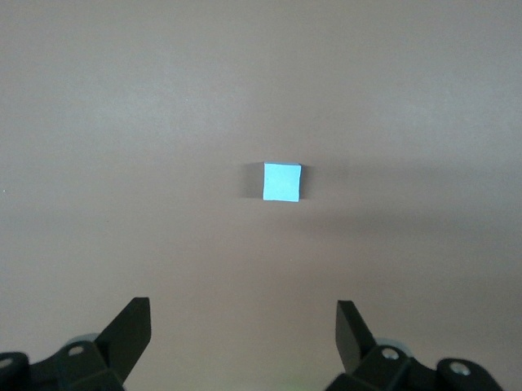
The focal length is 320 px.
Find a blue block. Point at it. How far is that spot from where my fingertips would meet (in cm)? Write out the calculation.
Where the fingertips would meet: at (243, 318), depth ~ 16.4 cm
Blue block: at (281, 175), depth ~ 51.2 cm
Ahead = object depth - fingertip depth = 51.2 - 16.4 = 34.8 cm
Right of the fingertips ~ 4.0 cm
Down from the fingertips ~ -10.0 cm
Total distance = sqrt(ahead**2 + right**2 + down**2) = sqrt(34.8**2 + 4.0**2 + (-10.0)**2) = 36.4 cm
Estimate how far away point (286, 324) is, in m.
0.627
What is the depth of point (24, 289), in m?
0.619
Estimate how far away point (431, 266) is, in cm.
60.1
